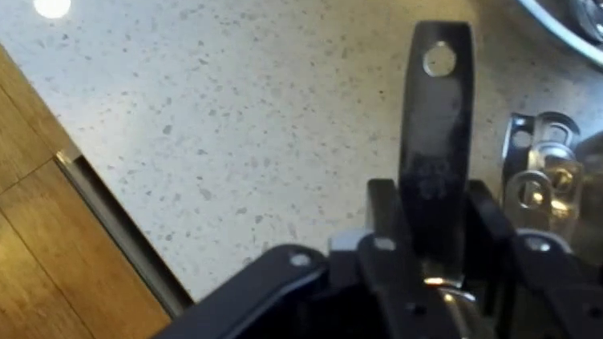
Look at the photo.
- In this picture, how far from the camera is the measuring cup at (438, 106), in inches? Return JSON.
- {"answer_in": 6}
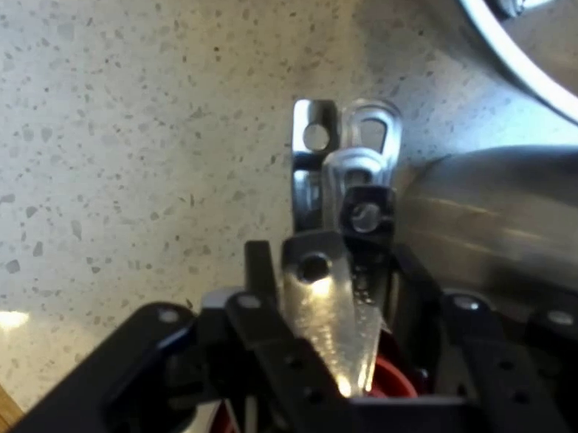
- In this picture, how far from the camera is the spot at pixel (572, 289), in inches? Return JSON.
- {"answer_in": 6}
